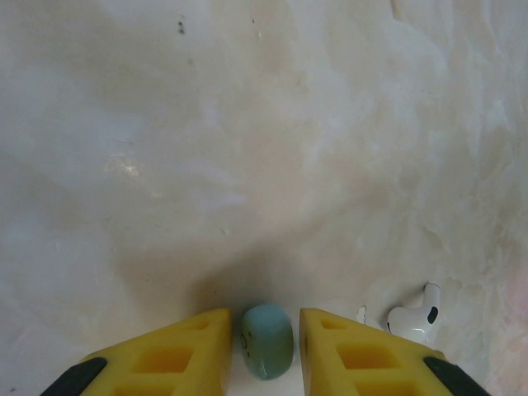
What size is the loose teal earbud along its longest edge? Answer in centimetres.
around 2.1 cm

The loose teal earbud width? Answer in centimetres.
around 1.5 cm

